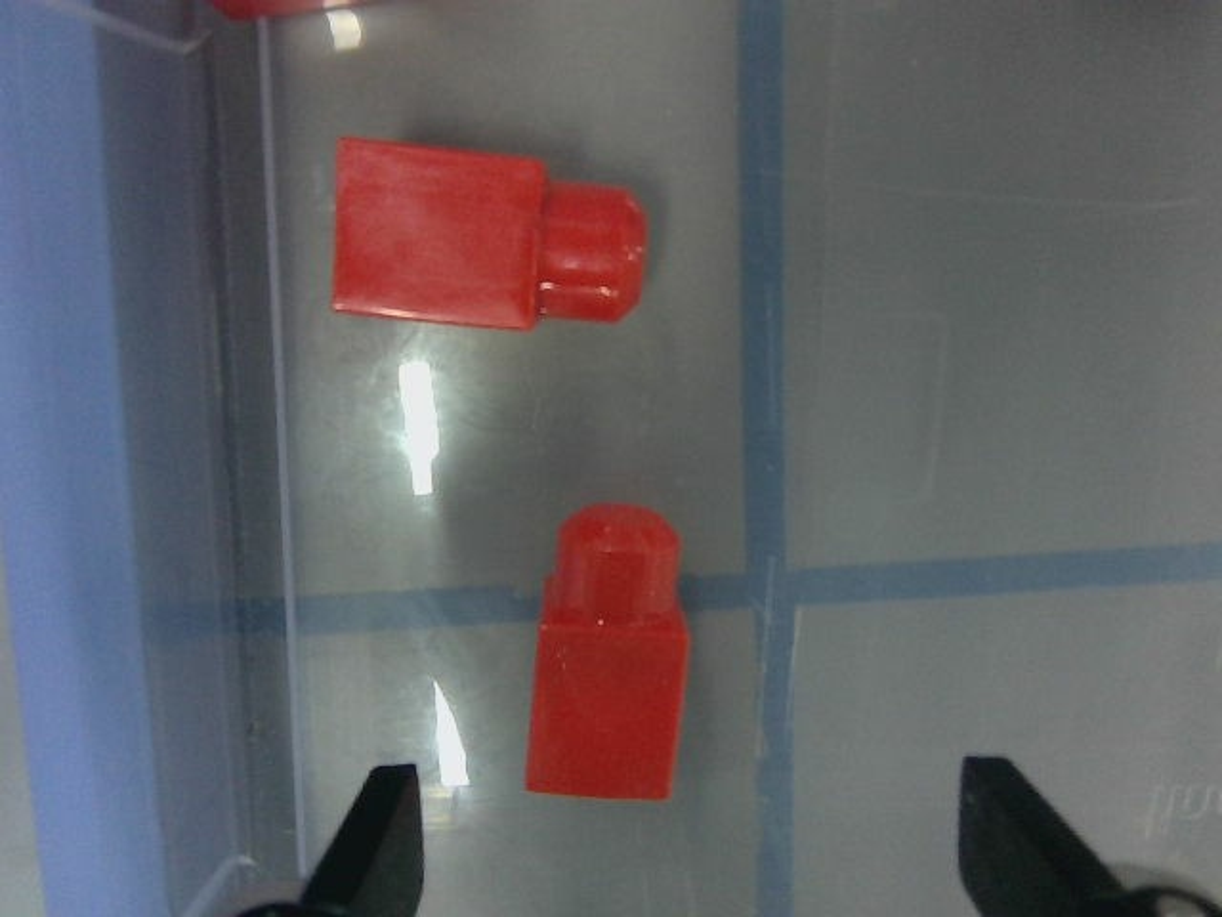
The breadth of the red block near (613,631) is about 3.0 centimetres.
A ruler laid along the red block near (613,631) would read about 6.1 centimetres.
